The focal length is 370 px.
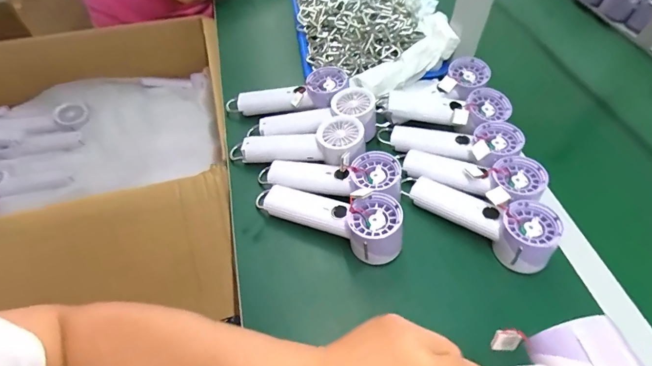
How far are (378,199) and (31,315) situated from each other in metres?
0.345

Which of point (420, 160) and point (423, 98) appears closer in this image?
point (420, 160)

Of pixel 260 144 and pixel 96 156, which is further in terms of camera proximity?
pixel 96 156

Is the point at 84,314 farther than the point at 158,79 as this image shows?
No

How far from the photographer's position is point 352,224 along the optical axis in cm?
41.6

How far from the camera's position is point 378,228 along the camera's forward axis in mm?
416

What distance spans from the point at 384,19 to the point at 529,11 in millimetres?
666

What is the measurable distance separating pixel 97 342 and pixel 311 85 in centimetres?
41.9

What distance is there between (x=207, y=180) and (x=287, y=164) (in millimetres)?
131

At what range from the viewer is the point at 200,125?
81.2 cm

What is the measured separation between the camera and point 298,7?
76.2 cm

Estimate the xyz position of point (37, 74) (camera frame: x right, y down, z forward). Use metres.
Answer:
(-0.656, -0.248, 0.855)

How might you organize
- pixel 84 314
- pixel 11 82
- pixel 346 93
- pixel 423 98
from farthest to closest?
1. pixel 11 82
2. pixel 423 98
3. pixel 346 93
4. pixel 84 314

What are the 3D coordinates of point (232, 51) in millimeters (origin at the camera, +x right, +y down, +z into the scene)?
(-287, -406, 1137)

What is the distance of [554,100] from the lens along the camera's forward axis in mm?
1043

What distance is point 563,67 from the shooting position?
3.314 feet

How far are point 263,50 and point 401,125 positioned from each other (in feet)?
2.500

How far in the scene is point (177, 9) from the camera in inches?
35.59

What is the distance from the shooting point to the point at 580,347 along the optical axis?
243 millimetres

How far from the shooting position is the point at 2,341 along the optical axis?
269mm

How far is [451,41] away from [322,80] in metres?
0.227

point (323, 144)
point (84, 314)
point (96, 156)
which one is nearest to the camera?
point (84, 314)

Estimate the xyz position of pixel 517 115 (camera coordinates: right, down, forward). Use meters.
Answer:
(0.600, -0.212, 1.135)
